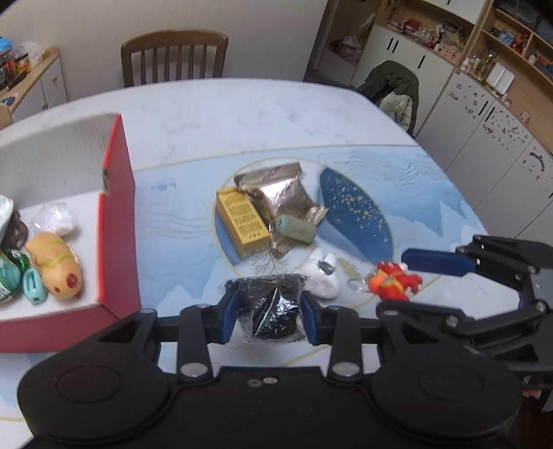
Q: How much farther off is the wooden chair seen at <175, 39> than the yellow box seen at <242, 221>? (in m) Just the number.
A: 0.487
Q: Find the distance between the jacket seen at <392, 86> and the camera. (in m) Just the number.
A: 1.242
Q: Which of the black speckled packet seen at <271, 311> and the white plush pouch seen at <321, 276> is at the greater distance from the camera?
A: white plush pouch
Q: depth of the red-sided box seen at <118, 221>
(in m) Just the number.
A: 0.185
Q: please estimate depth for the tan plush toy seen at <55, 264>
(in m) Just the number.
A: 0.171
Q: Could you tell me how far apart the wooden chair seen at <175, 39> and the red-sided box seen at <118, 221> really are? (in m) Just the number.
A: 0.977
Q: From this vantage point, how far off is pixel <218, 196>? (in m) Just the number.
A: 0.272
